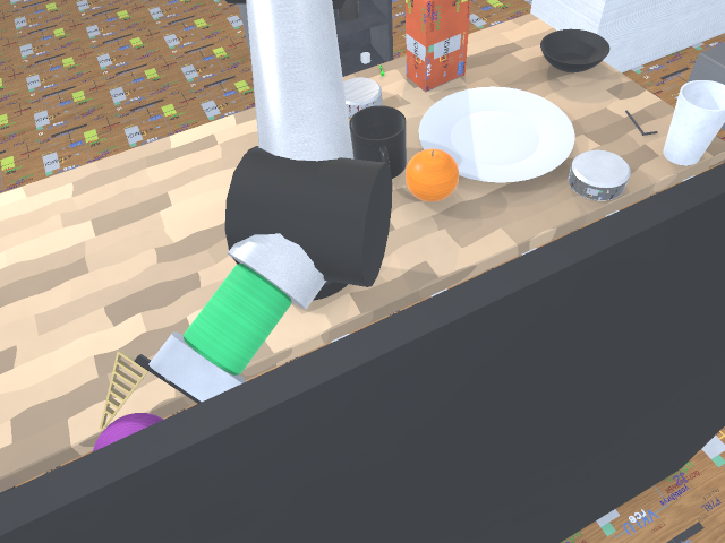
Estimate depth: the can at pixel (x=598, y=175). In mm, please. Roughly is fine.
850
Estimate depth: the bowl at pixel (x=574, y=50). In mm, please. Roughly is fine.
1114
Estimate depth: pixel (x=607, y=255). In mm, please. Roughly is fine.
343
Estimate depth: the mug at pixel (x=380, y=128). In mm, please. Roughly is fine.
951
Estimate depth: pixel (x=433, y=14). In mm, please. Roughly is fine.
963
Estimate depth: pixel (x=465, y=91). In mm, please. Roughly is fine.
1039
